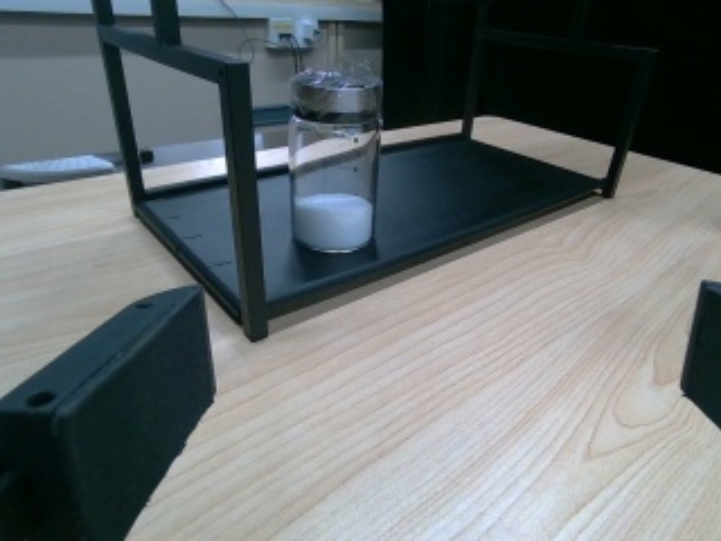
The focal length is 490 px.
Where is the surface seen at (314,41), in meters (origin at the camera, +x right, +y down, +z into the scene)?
(-0.156, -0.788, 1.698)

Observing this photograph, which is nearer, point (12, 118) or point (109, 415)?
point (109, 415)

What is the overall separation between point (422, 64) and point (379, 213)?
4.037 feet

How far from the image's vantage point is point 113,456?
0.072 meters

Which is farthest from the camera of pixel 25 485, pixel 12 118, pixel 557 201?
pixel 12 118

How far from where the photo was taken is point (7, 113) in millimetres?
1367

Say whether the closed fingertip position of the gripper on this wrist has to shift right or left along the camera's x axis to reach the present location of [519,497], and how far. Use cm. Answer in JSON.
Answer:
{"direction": "right", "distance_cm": 4.9}

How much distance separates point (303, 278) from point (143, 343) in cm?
25.1

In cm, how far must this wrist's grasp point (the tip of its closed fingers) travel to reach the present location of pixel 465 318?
20.7

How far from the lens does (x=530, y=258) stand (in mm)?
389

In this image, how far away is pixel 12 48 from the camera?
1303 mm

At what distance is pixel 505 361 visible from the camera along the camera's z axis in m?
0.275

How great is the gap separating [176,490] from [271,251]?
189 millimetres

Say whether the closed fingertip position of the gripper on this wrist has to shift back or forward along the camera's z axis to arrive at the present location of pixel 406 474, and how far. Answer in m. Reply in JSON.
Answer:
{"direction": "forward", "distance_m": 0.095}

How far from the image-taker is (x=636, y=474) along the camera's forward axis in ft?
0.684

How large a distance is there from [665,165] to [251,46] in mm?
1364

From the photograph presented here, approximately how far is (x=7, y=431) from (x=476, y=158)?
1.866 ft

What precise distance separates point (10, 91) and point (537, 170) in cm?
141.7

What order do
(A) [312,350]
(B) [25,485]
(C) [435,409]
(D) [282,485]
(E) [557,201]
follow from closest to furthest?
(B) [25,485]
(D) [282,485]
(C) [435,409]
(A) [312,350]
(E) [557,201]

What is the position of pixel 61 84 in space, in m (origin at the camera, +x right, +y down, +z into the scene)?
(-0.818, -0.512, 1.399)

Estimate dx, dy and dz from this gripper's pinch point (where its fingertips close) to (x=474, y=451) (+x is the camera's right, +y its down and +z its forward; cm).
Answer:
(3.4, 7.4, 10.6)

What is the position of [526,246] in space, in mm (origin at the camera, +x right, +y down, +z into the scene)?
(141, -20, 408)

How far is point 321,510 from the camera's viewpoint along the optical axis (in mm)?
192

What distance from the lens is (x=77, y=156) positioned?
1.512 m

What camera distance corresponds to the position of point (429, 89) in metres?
1.496

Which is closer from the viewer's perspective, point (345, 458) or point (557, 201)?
point (345, 458)
